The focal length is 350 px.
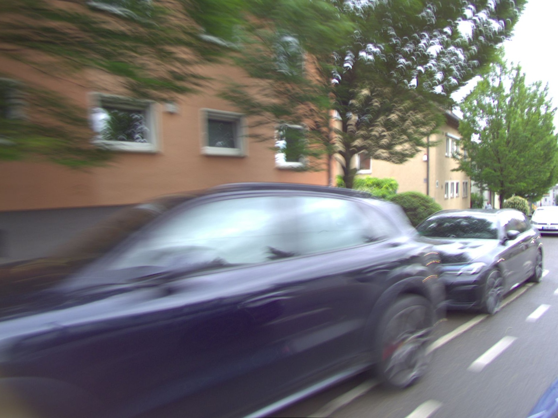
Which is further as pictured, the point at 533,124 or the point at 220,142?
the point at 533,124

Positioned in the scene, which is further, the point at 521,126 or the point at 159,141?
the point at 521,126

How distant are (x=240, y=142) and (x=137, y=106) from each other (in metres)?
5.73

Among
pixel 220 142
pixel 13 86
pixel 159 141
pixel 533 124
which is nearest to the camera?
pixel 13 86

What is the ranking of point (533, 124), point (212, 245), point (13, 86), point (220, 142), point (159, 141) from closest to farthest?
point (212, 245) → point (13, 86) → point (159, 141) → point (220, 142) → point (533, 124)

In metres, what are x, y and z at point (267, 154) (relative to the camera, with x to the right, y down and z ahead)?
(-0.35, -1.59, 10.55)

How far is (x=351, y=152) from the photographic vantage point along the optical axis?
7500 millimetres

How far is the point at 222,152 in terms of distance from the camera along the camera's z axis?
971cm

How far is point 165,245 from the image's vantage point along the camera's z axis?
143 inches

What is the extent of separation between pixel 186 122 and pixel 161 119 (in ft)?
2.03

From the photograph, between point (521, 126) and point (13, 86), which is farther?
point (521, 126)

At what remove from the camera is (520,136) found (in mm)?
16587

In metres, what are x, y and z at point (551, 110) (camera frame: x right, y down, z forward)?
(12.72, -4.41, 15.62)

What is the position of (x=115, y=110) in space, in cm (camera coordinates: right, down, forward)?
(-248, -144, 535)

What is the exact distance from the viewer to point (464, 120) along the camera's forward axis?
18.8 m

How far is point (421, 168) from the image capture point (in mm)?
20554

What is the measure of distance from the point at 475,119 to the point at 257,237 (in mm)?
17839

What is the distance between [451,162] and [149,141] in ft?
67.3

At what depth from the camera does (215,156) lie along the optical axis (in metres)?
9.43

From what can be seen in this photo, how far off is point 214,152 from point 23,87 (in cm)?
560

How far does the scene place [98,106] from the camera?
545cm

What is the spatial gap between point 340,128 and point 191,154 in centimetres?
409

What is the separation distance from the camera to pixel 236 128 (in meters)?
10.1
